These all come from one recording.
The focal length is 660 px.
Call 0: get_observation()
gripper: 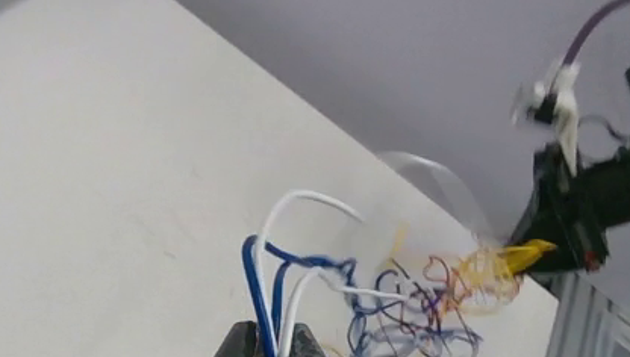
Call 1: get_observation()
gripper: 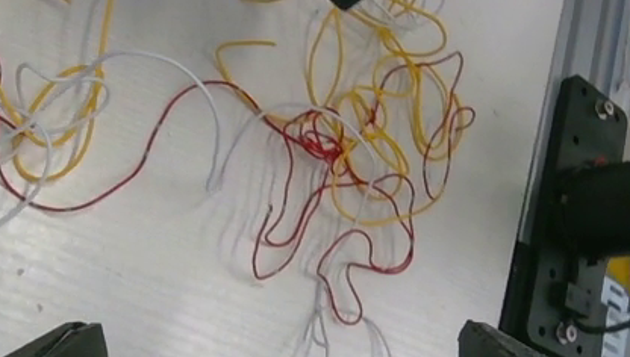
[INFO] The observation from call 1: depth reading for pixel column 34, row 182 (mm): 270
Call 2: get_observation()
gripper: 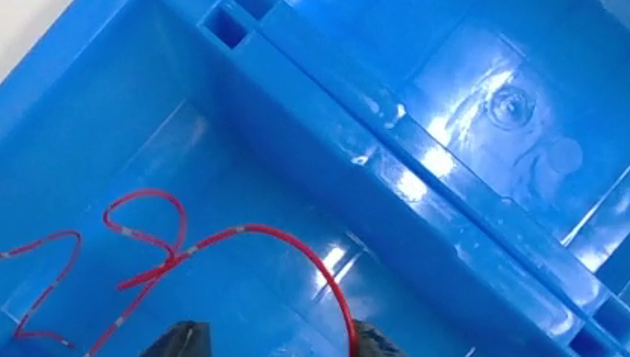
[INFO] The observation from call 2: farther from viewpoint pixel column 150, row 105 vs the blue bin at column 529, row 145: blue bin at column 529, row 145
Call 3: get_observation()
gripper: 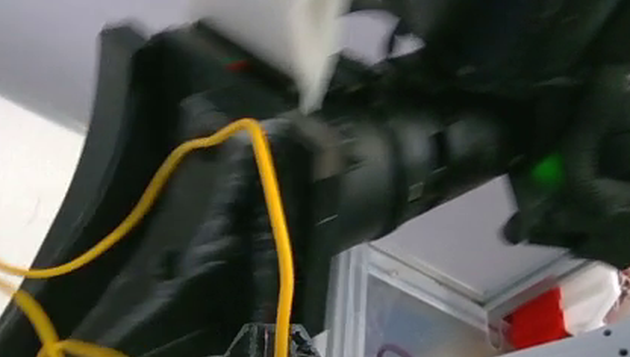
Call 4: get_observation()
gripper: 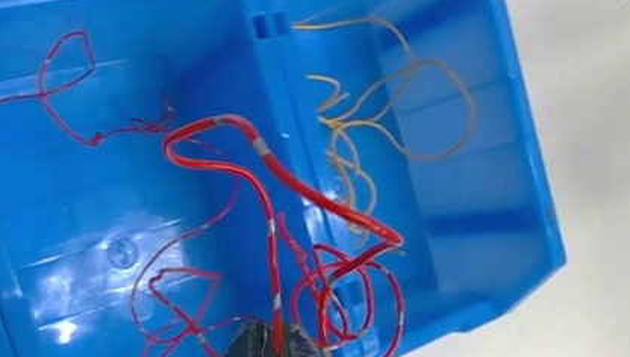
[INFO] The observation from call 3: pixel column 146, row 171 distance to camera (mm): 190
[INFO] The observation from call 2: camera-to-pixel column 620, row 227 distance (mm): 298
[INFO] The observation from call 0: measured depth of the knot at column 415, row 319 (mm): 701
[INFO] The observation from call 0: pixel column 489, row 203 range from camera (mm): 859
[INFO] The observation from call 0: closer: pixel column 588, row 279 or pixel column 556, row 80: pixel column 556, row 80
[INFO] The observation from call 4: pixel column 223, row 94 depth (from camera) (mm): 354
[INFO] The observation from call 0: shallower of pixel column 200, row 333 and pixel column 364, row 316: pixel column 200, row 333
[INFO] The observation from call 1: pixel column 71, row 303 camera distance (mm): 268
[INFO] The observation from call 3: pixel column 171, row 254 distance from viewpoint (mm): 171
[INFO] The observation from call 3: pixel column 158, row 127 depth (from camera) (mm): 189
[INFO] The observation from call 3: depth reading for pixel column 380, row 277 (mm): 801
